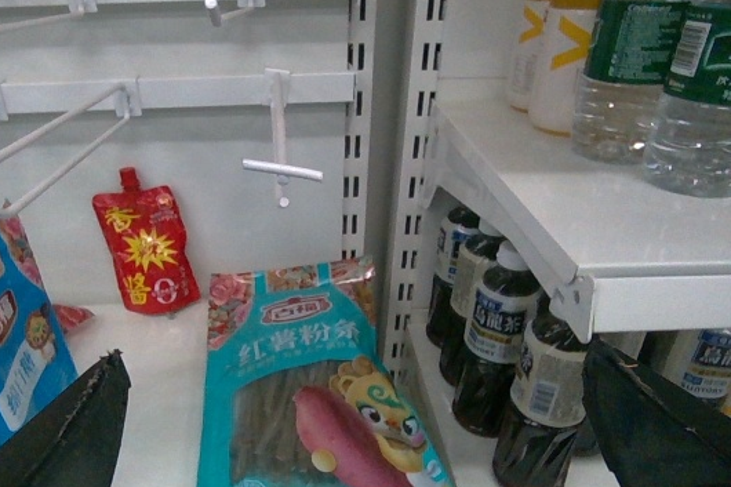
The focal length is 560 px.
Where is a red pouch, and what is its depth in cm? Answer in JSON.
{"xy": [141, 222], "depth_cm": 62.7}
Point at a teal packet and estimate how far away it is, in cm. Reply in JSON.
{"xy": [322, 473], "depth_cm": 41.5}
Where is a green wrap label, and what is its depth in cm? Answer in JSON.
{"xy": [637, 32], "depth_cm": 37.4}
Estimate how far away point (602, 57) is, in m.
0.40
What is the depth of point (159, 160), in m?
0.60
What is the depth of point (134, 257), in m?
0.64
